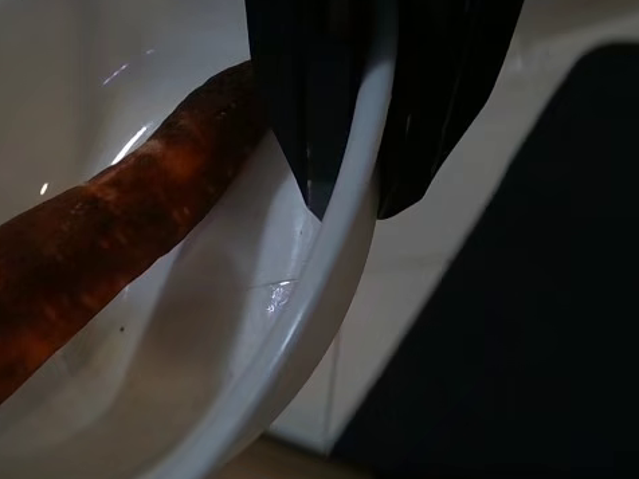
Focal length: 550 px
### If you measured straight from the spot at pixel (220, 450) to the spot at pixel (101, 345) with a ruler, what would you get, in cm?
8.4cm

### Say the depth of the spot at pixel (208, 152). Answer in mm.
126mm

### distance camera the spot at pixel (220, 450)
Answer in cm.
6.5cm

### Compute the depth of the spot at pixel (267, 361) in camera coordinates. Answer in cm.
6.4cm

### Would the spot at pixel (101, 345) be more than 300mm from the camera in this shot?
No

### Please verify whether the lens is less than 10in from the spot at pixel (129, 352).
Yes

